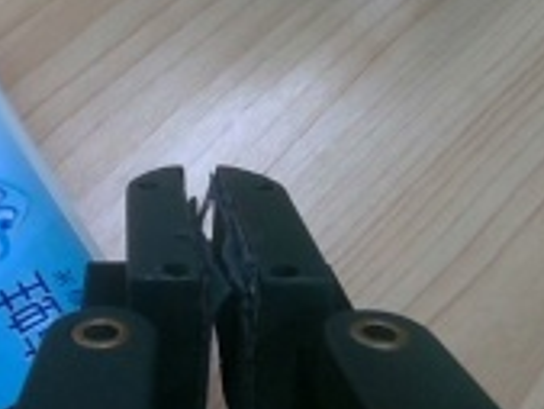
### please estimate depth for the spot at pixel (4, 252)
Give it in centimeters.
Around 10.1 centimeters.

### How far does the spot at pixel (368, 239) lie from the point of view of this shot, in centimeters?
It's about 15.0 centimeters away.

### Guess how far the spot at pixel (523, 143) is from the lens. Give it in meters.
Approximately 0.169 meters.

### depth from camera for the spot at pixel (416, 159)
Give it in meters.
The depth is 0.161 meters.

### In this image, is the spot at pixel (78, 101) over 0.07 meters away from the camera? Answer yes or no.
yes

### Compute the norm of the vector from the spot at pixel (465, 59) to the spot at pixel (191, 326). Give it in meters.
Straight line: 0.119 meters.

